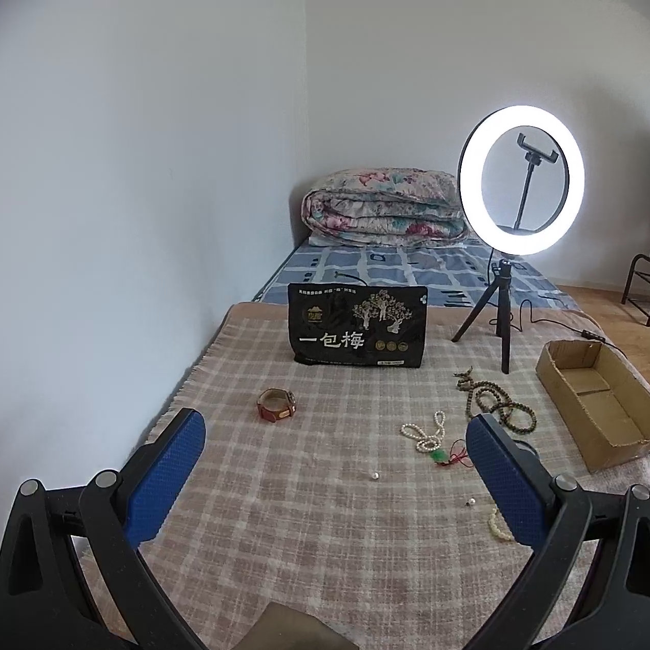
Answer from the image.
the brown watch depth from viewpoint	455 mm
the black snack bag real width	142 mm
longest side of the black snack bag	236 mm
greater camera distance (the checked blanket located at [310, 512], the folded quilt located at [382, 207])	The folded quilt
the brown watch width across	58 mm
the black snack bag depth	537 mm
